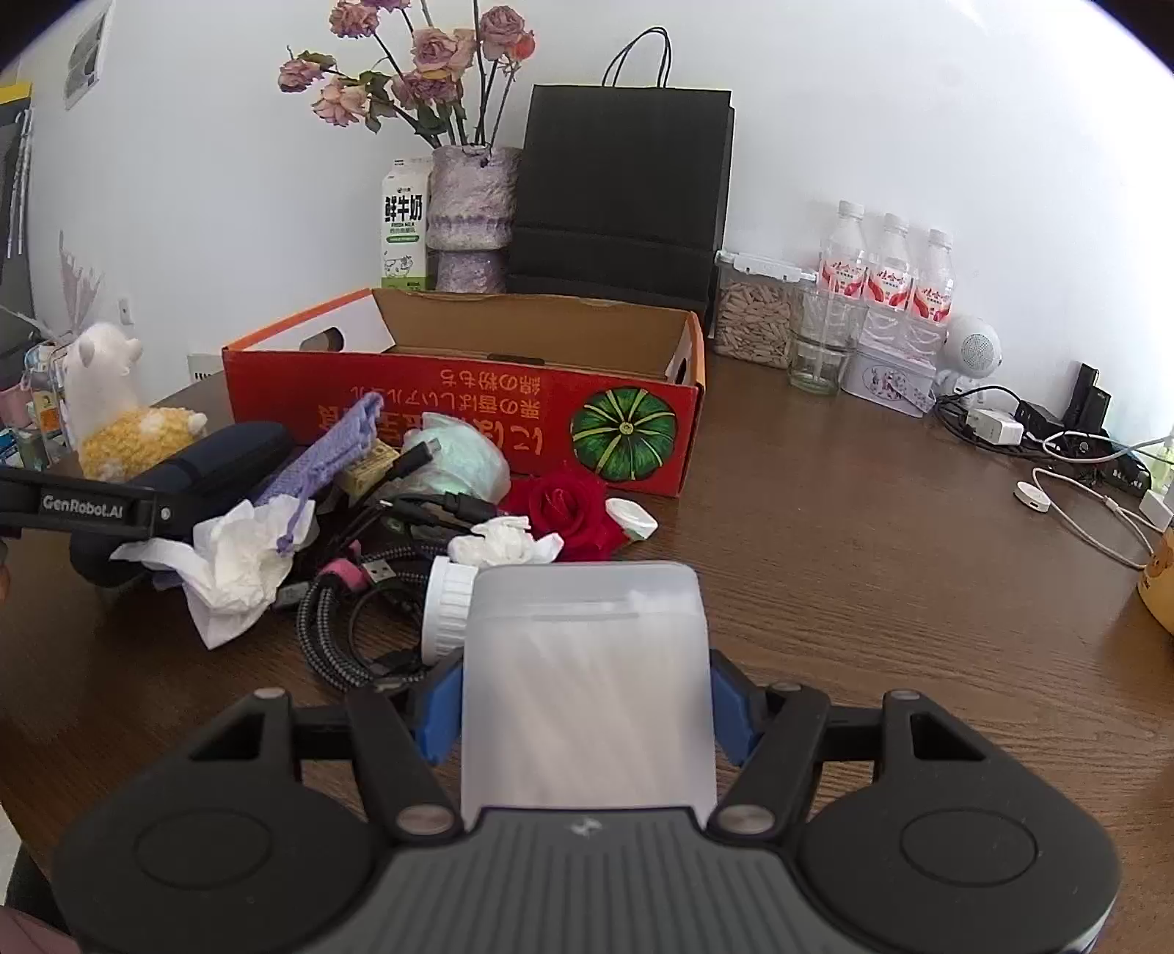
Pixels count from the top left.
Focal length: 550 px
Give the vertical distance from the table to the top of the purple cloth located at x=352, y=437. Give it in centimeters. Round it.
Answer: 8cm
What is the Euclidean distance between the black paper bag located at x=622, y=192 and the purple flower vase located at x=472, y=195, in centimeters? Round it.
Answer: 19cm
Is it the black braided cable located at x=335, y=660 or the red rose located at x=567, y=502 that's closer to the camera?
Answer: the black braided cable
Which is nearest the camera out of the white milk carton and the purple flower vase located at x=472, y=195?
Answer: the purple flower vase
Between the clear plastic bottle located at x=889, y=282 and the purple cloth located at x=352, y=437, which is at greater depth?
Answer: the clear plastic bottle
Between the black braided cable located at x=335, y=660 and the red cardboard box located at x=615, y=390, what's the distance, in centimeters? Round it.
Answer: 20cm
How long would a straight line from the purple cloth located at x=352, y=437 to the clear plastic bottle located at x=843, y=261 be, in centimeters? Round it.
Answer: 61cm
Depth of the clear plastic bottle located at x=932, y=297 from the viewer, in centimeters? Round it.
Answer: 53cm
